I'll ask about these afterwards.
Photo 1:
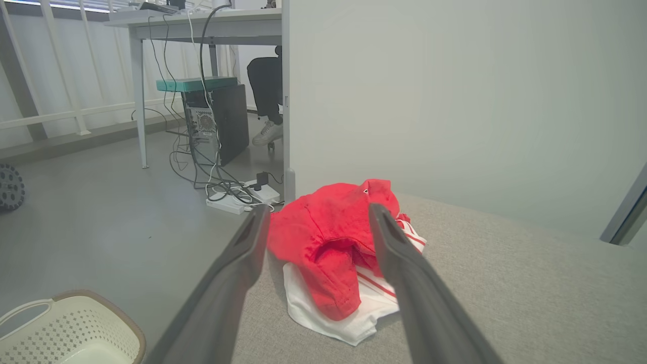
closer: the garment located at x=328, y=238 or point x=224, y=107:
The garment located at x=328, y=238.
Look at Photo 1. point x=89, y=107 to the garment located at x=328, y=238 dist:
2400 mm.
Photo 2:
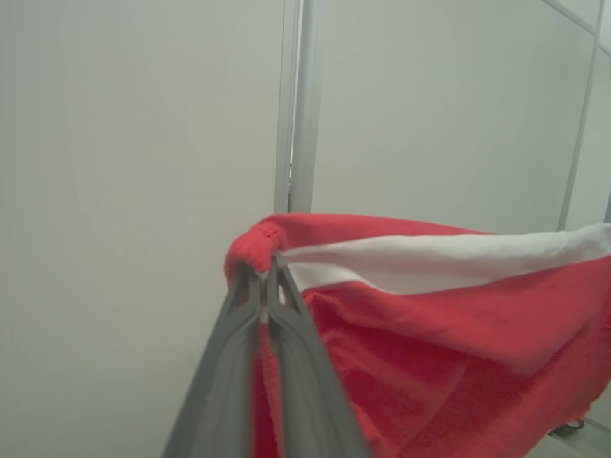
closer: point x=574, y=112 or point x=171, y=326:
Point x=171, y=326.
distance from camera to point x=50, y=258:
360 mm.
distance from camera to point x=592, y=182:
950 mm.
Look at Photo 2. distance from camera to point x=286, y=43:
487 mm.
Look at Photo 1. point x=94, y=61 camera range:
1699 mm.
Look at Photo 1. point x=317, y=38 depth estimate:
732 mm.
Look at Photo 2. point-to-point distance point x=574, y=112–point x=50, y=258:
1227 mm.
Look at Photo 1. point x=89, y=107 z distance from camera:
1761 mm.
